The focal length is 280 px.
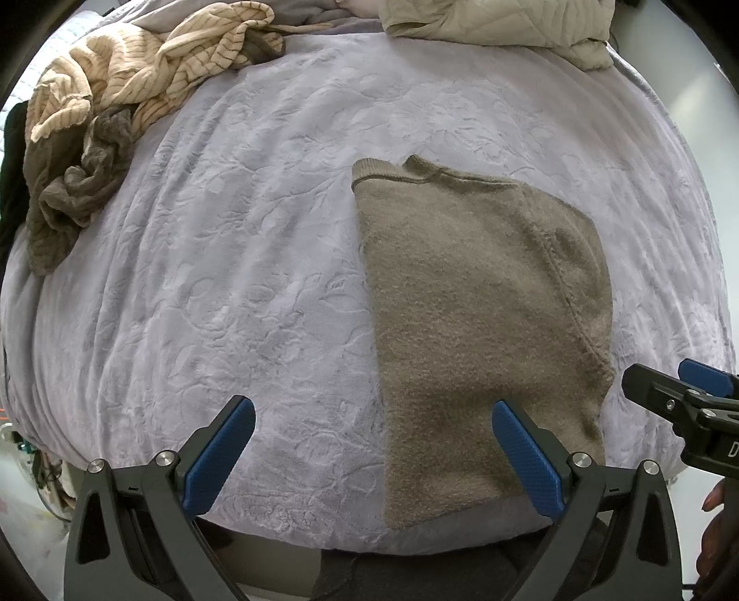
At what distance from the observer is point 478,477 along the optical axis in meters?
0.161

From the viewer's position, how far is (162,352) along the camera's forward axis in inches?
9.03

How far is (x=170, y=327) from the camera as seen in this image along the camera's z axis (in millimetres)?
234

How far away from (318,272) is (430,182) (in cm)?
12.7

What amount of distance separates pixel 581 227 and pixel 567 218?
0.022 metres

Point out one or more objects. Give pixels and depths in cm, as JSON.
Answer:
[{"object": "bed", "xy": [231, 278], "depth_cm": 24.1}]

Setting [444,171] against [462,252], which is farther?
[444,171]

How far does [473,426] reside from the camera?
0.167 m

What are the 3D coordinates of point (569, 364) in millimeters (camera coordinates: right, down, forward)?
(153, 39, 179)

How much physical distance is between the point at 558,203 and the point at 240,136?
356 millimetres

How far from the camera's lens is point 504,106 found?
256mm

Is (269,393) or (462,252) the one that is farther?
(269,393)

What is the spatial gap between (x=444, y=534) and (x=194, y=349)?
0.292 meters

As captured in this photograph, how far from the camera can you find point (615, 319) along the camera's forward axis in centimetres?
21.2

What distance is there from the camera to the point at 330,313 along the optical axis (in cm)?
22.9

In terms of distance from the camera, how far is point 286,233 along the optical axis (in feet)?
0.811

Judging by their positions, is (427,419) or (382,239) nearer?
(427,419)

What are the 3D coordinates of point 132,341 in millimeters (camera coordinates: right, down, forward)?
(-275, 32, 236)
